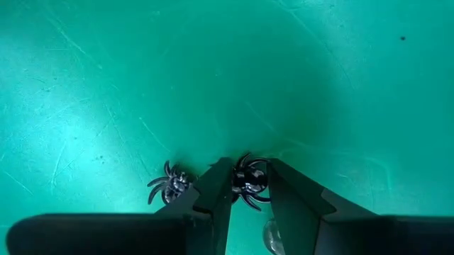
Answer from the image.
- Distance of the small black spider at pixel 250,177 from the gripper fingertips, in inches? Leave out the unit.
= 0.4
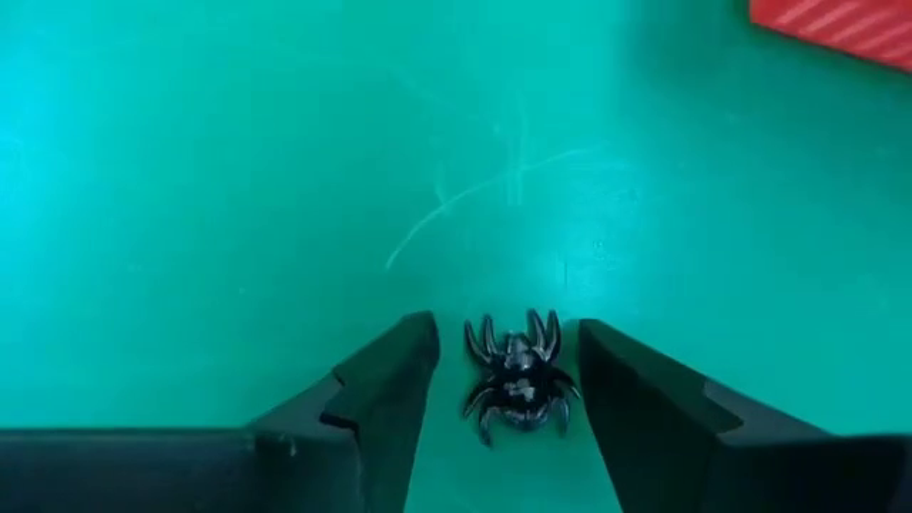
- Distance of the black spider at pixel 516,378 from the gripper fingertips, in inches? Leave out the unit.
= 0.5
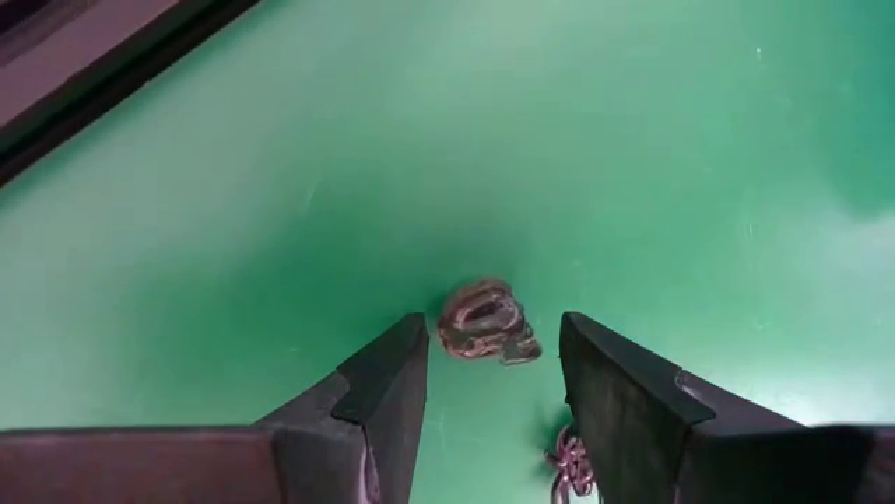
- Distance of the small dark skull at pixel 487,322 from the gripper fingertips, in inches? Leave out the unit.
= 0.3
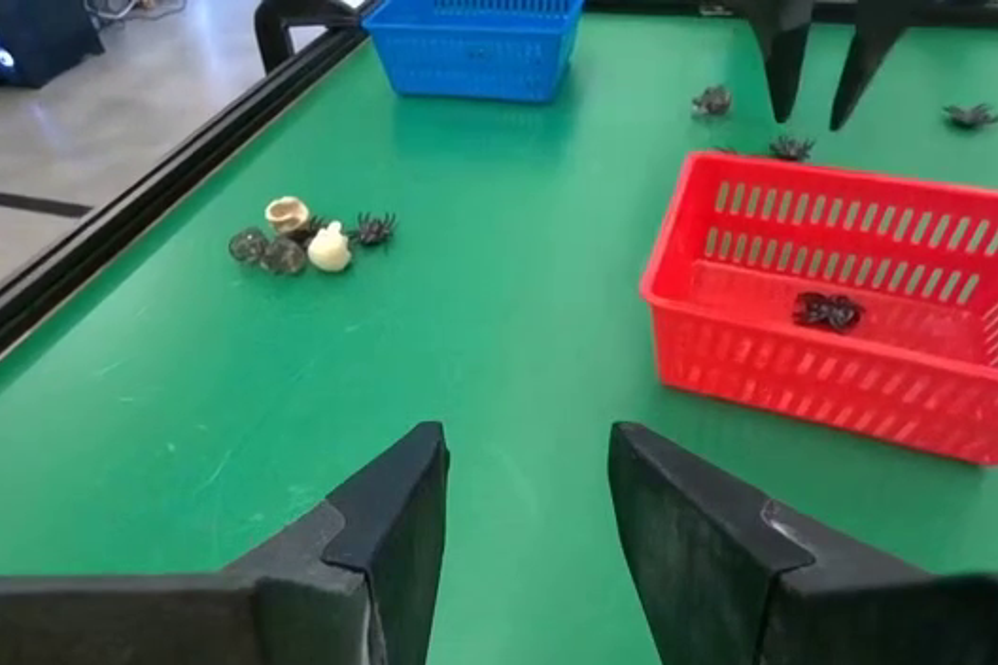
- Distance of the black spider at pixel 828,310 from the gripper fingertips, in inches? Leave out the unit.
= 9.0
